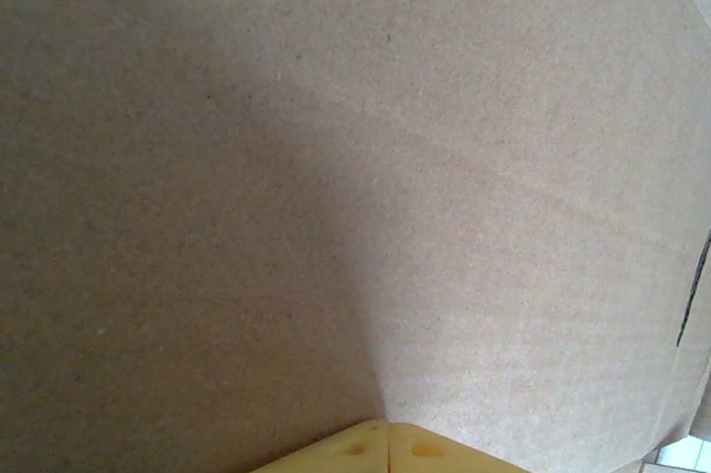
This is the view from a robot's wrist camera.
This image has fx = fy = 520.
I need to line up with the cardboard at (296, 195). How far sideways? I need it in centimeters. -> 1.2 centimeters to the left
